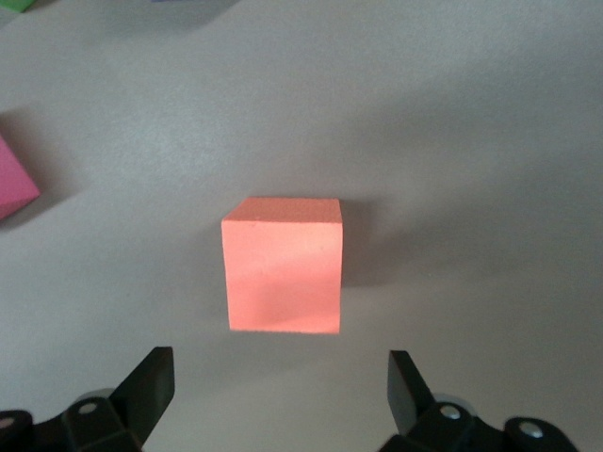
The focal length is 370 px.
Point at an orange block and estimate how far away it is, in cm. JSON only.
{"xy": [283, 268], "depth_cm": 18.6}
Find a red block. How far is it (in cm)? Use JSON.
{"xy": [14, 184], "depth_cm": 23.0}
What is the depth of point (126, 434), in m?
0.09
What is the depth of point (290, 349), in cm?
26.5
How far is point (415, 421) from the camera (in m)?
0.11
